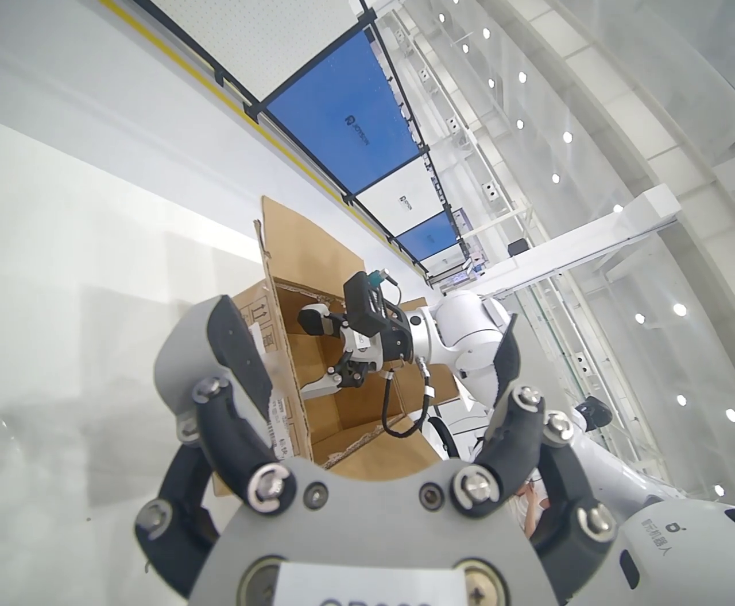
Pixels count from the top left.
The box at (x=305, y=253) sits 42 cm from the camera.
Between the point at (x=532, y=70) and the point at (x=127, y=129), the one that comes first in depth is the point at (x=127, y=129).
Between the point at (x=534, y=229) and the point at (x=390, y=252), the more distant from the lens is the point at (x=534, y=229).
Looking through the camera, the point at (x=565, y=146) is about 499 cm away.
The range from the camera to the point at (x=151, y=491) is 28 cm.
